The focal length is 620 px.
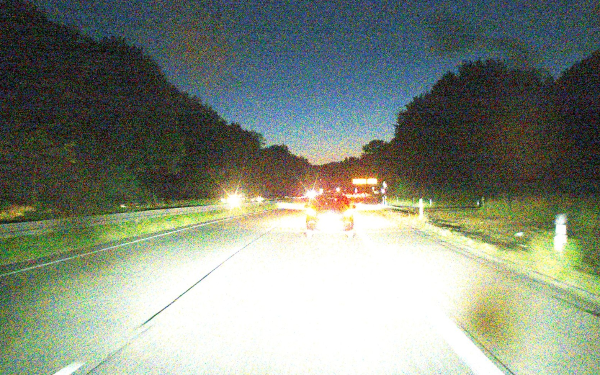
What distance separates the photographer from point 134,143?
2936 inches

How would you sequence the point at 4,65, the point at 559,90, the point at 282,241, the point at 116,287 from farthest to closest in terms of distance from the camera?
the point at 559,90 > the point at 4,65 > the point at 282,241 > the point at 116,287

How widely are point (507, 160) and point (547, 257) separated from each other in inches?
2266

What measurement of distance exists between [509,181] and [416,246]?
53143mm

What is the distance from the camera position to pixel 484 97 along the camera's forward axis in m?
72.2

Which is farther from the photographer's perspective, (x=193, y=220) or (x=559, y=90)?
(x=559, y=90)

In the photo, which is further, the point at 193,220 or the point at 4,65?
the point at 4,65

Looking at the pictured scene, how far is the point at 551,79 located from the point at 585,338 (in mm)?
77581

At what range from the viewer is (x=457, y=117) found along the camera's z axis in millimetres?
75759

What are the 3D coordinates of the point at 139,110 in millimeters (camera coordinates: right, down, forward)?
(-18447, -8532, 72359)

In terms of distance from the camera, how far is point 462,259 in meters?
15.0

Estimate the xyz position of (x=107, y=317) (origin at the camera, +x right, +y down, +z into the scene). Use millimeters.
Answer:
(-2379, 1539, 7768)

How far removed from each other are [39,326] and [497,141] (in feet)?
216

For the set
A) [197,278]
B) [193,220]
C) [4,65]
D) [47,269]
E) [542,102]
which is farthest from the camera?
[542,102]

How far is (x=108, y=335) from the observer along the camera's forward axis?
22.6ft

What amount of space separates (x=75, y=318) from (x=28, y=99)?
48435 millimetres

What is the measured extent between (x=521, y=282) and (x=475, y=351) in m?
5.43

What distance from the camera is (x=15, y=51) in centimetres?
4959

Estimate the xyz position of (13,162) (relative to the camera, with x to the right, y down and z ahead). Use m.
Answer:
(-23.76, -1.99, 52.36)

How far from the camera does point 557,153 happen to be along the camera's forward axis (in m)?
63.1

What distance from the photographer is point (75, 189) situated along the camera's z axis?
194ft

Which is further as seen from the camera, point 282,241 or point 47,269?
point 282,241

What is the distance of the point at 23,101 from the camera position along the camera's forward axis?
52465mm
